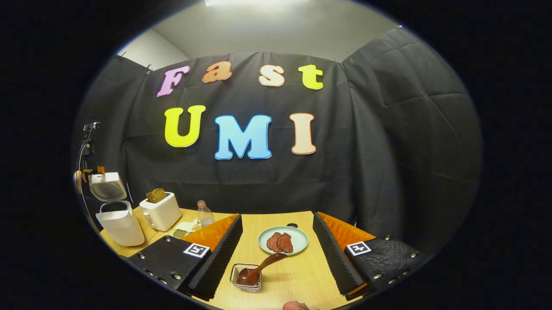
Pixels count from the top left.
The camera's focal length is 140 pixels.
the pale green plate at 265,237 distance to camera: 49 centimetres
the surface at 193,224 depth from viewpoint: 54 centimetres
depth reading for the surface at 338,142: 90 centimetres
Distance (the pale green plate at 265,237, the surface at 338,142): 80 centimetres
